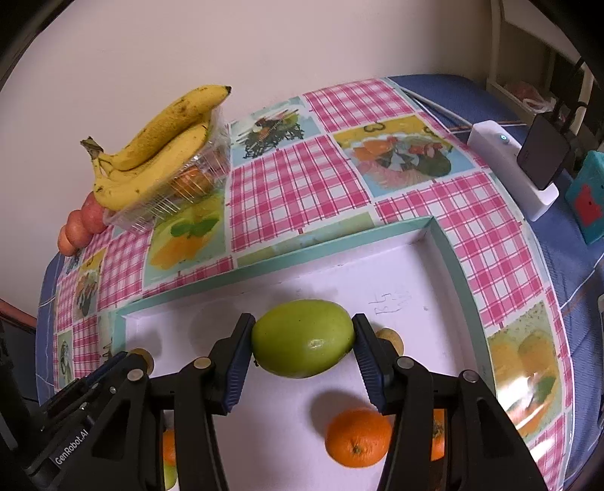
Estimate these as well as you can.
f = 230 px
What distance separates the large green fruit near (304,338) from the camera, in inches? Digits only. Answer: 4
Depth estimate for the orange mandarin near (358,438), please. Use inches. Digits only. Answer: 4
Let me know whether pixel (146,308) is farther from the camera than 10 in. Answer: nope
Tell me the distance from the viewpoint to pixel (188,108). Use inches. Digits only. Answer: 7
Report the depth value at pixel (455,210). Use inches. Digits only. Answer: 6
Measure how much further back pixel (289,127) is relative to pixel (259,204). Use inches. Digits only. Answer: 2
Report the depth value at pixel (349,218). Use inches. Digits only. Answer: 7
